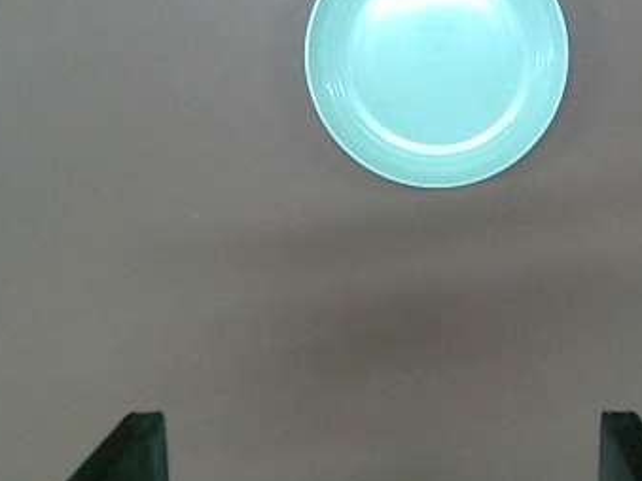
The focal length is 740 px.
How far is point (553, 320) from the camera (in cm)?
60.4
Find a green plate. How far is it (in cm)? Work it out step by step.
Position in the image: (436, 46)
Opposite edges: (305, 54), (567, 54)
Size in the image = 567 - 305 = 262 px
True size: about 19.7 cm
Distance from the camera = focal length * true size / size in the image = 740 * 19.7 / 262 = 55.6 cm
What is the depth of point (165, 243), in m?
0.59
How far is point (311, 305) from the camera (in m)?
0.60
